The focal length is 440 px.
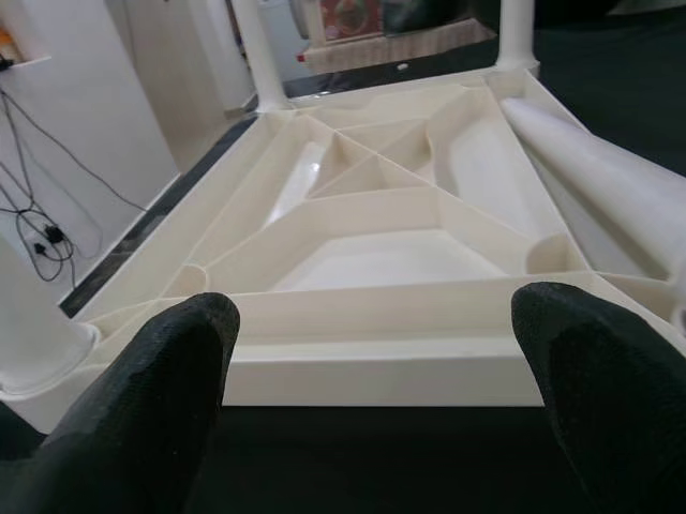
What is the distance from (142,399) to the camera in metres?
0.06

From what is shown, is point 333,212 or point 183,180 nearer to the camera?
point 333,212

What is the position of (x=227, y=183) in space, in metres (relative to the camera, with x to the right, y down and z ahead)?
(-0.115, -0.068, 0.417)

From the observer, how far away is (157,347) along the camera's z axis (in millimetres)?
71

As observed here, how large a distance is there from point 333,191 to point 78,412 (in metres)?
0.29

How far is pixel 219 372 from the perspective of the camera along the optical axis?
0.09 m

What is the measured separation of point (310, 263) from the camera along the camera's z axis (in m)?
0.29

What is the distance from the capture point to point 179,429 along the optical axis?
0.07 metres

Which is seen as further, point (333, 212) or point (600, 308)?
point (333, 212)

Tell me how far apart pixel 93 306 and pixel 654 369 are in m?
0.26

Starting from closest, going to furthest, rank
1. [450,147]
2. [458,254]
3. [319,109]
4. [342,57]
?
[458,254]
[450,147]
[319,109]
[342,57]

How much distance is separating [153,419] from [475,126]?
0.42m

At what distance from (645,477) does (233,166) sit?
1.419 feet

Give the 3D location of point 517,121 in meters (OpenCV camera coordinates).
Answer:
(0.144, -0.114, 0.375)

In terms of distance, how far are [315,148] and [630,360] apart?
451 mm

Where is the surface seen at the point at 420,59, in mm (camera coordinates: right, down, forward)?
(133, -363, 811)

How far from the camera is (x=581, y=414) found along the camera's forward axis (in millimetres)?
77

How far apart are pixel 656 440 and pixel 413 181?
27.8 centimetres

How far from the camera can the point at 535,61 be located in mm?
509

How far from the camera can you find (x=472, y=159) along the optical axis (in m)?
0.38

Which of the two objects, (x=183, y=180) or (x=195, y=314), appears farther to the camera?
(x=183, y=180)

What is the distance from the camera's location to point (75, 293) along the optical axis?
34.1 centimetres

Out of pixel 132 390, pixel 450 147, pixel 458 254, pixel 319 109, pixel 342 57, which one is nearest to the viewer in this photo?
pixel 132 390
